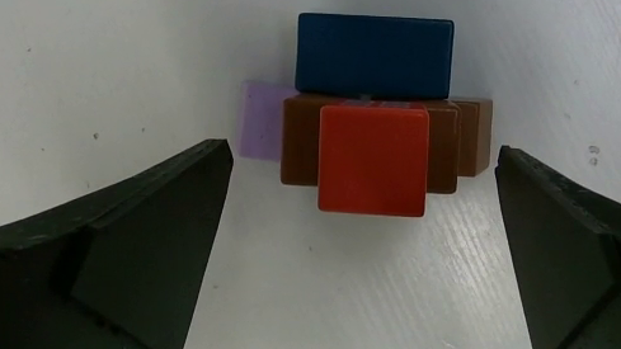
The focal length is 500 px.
Input: To bring the blue block at (375, 55) over to the red block at (372, 160), does the robot need to move it down or up in the image?
1. down 2. up
Output: 1
Input: Which horizontal direction does the blue block at (375, 55) take toward the pale purple block at (263, 119) in this image, right or left?
1. right 2. left
Output: 2
Input: Picture-wise, does getting the blue block at (375, 55) to the pale purple block at (263, 119) require moving it down or up?
1. up 2. down
Output: 2
Input: With a forward move of 0.02 m, do the fingertips end up beyond where they'd be level with the blue block at (375, 55)?
1. Yes 2. No
Output: 2
Input: The pale purple block at (263, 119) doesn't move. Which way, right or left, does the red block at (372, 160) need to travel in the image to reach it?
1. right 2. left
Output: 2
